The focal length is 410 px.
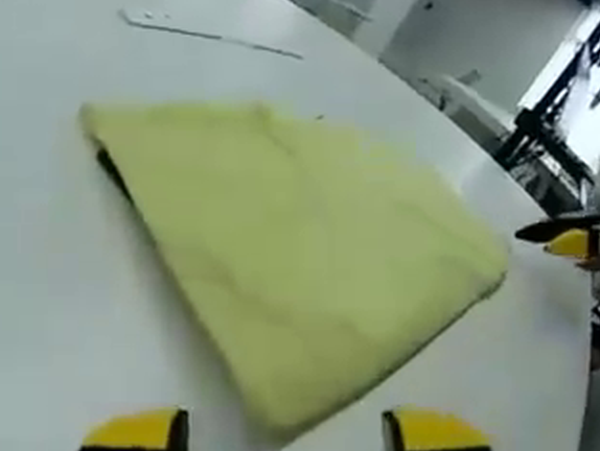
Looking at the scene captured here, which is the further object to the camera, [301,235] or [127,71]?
[127,71]

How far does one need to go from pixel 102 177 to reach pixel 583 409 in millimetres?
419

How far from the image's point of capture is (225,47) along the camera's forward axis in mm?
454

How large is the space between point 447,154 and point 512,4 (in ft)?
16.003

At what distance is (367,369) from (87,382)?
0.411ft

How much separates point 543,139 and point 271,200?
36.27 inches

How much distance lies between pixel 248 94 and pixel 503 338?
309 millimetres

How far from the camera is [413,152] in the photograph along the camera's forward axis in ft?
1.662

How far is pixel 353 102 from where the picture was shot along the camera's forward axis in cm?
53.4

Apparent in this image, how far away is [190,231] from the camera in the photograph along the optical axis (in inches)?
7.48

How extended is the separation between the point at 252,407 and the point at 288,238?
0.106m

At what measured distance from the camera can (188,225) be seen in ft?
0.633

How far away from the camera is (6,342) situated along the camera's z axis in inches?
4.23

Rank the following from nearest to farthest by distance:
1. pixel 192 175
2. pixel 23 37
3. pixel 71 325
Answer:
1. pixel 71 325
2. pixel 192 175
3. pixel 23 37

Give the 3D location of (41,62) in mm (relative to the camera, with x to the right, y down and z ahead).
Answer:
(-192, -126, 240)

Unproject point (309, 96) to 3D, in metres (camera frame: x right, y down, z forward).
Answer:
(0.012, -0.149, 0.455)

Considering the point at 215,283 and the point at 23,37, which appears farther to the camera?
the point at 23,37

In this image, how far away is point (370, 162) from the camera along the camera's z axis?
38.0 centimetres

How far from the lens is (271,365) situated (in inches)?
6.26

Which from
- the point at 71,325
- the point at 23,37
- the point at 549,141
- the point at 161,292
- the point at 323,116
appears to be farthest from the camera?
the point at 549,141

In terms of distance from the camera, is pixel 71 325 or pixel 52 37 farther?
pixel 52 37

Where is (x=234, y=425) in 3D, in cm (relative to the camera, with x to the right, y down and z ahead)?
(-2.3, 7.2, 13.3)

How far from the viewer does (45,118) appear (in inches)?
7.85
